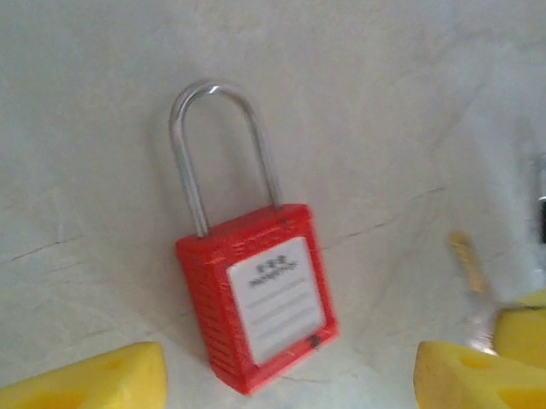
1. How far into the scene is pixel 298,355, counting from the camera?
Roughly 0.128 m
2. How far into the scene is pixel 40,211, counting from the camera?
Roughly 0.107 m
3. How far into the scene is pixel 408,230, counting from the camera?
Roughly 0.190 m
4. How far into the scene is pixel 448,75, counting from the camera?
Roughly 0.209 m
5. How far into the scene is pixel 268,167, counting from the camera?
Roughly 0.138 m
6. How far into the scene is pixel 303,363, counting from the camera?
Roughly 0.155 m
